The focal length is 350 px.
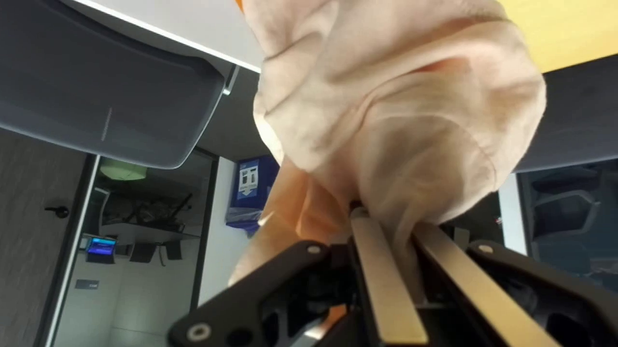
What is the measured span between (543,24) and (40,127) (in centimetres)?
93.8

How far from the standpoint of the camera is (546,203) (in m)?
2.853

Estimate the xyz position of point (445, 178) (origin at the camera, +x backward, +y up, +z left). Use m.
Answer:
(-0.129, -0.001, -0.049)

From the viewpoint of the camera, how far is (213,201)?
3124 mm

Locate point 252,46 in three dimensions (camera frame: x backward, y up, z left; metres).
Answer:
(-0.493, 0.179, 0.080)

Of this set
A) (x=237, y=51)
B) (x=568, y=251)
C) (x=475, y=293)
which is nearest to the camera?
(x=475, y=293)

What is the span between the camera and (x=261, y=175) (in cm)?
309.8

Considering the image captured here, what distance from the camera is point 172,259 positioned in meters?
3.245

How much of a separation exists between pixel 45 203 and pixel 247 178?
1475 mm

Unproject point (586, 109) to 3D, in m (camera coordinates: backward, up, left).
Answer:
(-0.739, 0.139, -0.574)

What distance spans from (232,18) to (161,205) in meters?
3.105

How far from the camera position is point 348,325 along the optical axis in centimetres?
8.5

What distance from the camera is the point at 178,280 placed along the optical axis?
10.636 ft

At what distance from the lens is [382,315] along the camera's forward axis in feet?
0.268

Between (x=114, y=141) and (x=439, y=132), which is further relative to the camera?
(x=114, y=141)

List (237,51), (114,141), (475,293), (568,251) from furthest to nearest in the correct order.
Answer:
(568,251) → (114,141) → (237,51) → (475,293)

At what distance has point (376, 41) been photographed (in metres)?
0.146

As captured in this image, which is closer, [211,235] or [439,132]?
[439,132]

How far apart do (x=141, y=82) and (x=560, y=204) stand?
122.92 inches

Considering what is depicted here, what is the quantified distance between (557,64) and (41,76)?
3.296 feet

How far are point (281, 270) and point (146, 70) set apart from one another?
33.62 inches

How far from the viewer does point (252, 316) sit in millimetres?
86

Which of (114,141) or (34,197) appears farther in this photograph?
(34,197)
